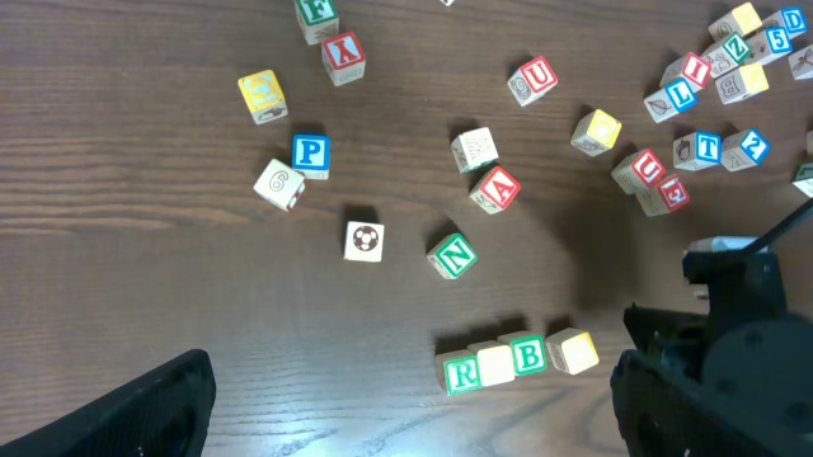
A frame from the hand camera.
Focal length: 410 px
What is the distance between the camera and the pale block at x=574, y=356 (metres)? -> ~0.36 m
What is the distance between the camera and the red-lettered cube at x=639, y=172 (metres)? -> ~0.40 m
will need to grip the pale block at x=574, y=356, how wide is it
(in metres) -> ~0.04 m
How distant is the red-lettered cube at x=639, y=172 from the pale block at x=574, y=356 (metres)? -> ~0.19 m
